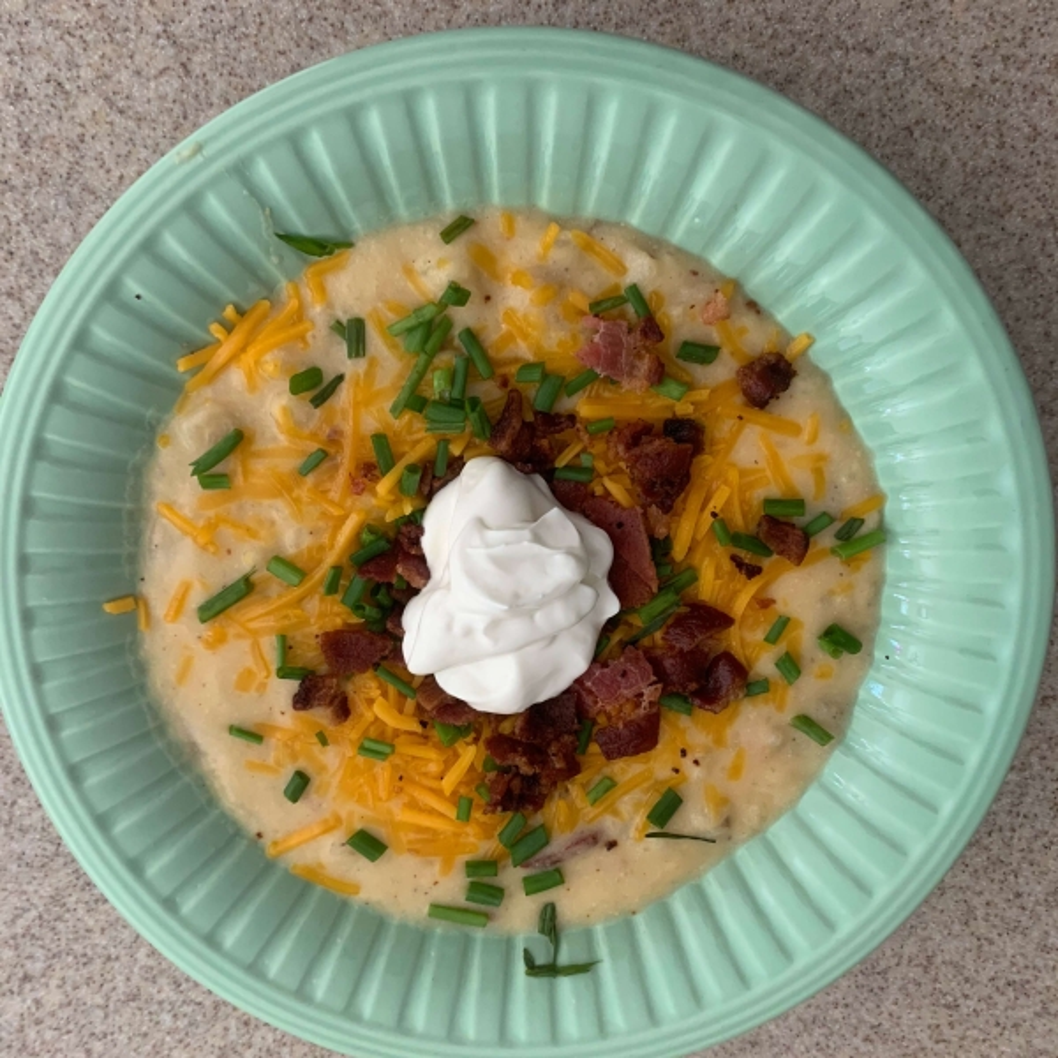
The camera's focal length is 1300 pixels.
(1) Estimate how far from the lens the chopped chive near (312, 244) is.
Solution: Around 25.0 centimeters
(2) What's the depth to the bacon bit near (625, 549)?
Solution: Around 26.0 centimeters
(3) what is distance of the sour cream dollop near (506, 591) to the camera
Solution: Around 24.5 centimeters
(4) Checking: how far is the point at (357, 588) from my camera right now?
Solution: Around 26.0 centimeters
(5) How far does the point at (360, 875) lie from the point of view of this shot?
Solution: Around 27.7 centimeters
(6) I want to know how far the bacon bit near (625, 549) is from the point at (360, 875).
Solution: Around 9.0 centimeters
